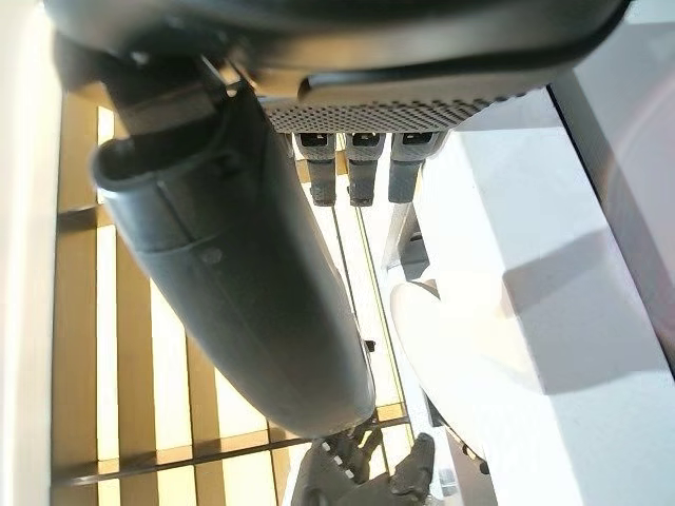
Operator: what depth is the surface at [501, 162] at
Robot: 12.0 centimetres
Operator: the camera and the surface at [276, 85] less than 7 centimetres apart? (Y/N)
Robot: Y
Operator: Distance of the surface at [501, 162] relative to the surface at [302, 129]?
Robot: 8.1 centimetres
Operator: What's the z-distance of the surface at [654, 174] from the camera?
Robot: 11.1 centimetres
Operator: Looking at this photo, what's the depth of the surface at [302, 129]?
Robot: 8.1 centimetres
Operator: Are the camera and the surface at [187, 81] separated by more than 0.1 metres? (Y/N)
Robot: N
